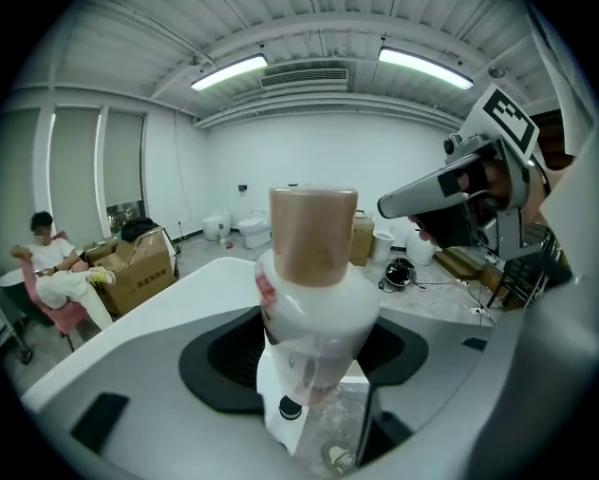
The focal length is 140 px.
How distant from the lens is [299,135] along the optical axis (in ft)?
7.330

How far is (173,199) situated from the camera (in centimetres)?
221.9

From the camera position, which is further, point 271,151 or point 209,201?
point 209,201

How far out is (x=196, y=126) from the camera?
2208mm

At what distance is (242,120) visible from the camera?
2.275m

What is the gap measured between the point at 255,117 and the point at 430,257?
13.215 ft

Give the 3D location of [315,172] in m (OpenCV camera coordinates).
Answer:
(0.286, -1.207, 2.403)

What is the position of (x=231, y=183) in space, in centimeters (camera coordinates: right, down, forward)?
(-151.0, -123.6, 287.0)

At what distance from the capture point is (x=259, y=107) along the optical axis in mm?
1913

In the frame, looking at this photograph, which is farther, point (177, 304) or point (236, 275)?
point (236, 275)

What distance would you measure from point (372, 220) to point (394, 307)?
1656 mm

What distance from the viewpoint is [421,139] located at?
1698mm

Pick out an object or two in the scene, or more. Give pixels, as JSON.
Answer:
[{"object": "bottle", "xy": [315, 283]}]

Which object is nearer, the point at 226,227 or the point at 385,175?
the point at 385,175

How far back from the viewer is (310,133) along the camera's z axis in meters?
2.179

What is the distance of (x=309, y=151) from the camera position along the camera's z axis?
7.534ft

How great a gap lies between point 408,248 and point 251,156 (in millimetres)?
3512

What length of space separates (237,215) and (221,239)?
2.530ft
